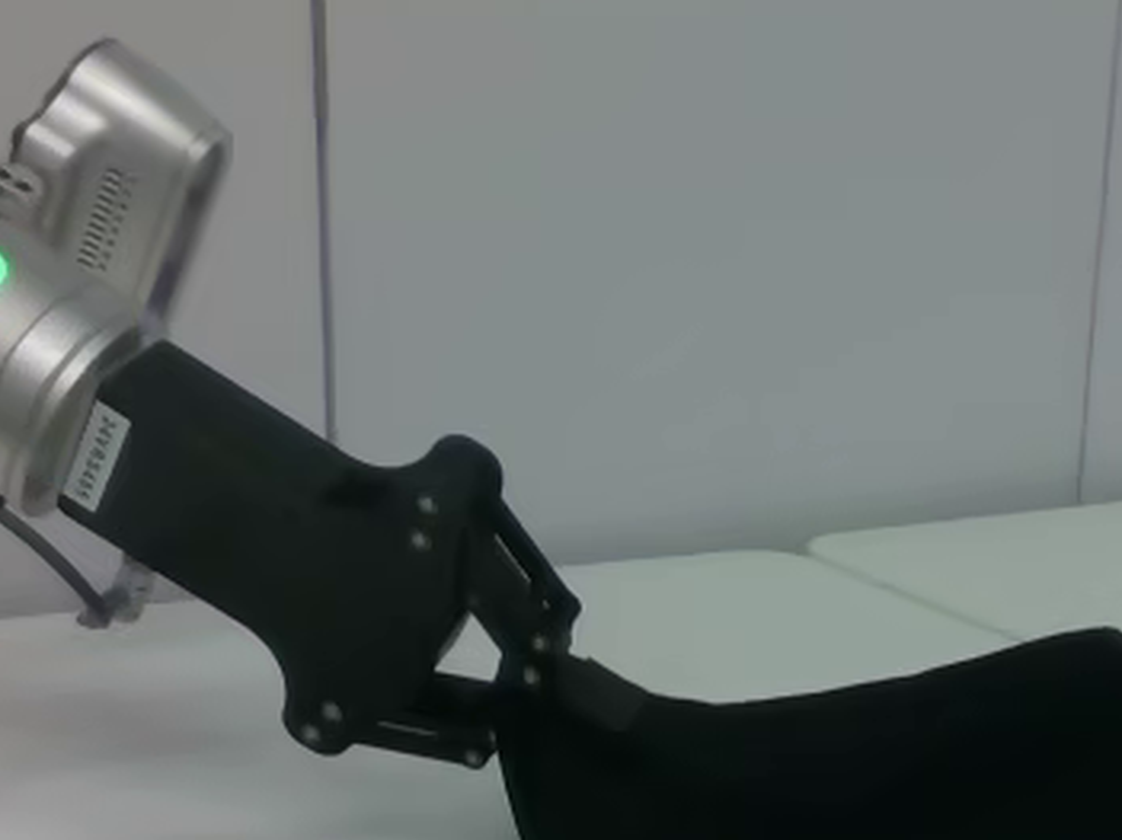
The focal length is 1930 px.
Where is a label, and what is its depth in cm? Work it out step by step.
Location: (110, 426)
Edges: (78, 503), (114, 414)
Span in pixels = sqrt((114 - 78)^2 + (503 - 414)^2) = 96 px
True span ≈ 2.4 cm
Depth = focal length * true span / span in pixels = 1930 * 2.4 / 96 = 48.2 cm
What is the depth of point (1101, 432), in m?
0.999
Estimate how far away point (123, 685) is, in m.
0.659
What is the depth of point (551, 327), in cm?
82.6
